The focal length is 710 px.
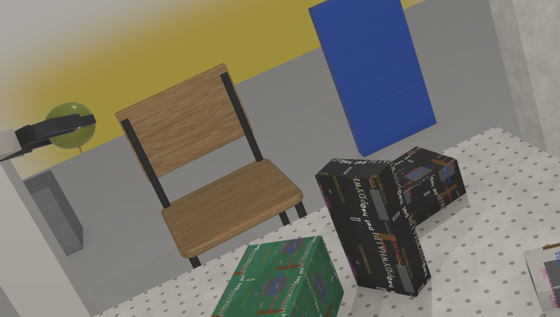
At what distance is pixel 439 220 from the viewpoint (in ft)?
3.31

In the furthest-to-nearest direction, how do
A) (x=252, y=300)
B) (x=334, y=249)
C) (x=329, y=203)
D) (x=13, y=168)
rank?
1. (x=13, y=168)
2. (x=334, y=249)
3. (x=329, y=203)
4. (x=252, y=300)

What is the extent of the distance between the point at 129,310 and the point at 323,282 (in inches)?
14.33

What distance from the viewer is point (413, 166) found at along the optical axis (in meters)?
1.05

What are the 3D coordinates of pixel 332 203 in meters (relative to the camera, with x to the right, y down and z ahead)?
(0.065, 0.055, 0.882)

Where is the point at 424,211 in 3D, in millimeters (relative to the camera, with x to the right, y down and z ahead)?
(206, 75, 1018)

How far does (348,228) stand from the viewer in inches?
35.03

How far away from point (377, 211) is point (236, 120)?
5.825 feet

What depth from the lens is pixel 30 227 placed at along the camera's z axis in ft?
8.35

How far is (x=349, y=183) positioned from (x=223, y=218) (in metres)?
1.53

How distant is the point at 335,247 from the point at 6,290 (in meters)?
1.92

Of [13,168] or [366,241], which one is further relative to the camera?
[13,168]

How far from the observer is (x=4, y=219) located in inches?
98.88

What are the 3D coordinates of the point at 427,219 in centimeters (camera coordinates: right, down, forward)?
(21.1, 8.7, 102.3)

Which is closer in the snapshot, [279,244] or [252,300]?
[252,300]

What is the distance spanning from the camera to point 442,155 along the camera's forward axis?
1.05 meters

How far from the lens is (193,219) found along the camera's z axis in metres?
2.42

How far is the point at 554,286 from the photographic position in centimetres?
77.0

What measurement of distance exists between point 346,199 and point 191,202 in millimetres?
1735

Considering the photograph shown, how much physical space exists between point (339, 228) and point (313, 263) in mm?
63

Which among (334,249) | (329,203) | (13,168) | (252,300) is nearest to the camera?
(252,300)

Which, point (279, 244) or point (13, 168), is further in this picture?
point (13, 168)

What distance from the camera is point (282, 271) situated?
863 millimetres
